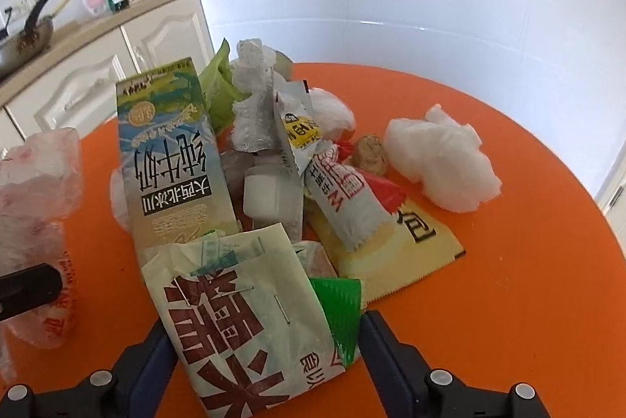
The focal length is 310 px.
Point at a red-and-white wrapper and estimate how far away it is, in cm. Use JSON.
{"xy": [248, 331], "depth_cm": 10.2}
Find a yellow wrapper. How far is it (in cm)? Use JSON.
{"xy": [411, 246], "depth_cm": 14.7}
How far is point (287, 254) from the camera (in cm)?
10.8
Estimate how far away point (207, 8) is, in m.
0.962
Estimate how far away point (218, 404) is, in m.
0.097
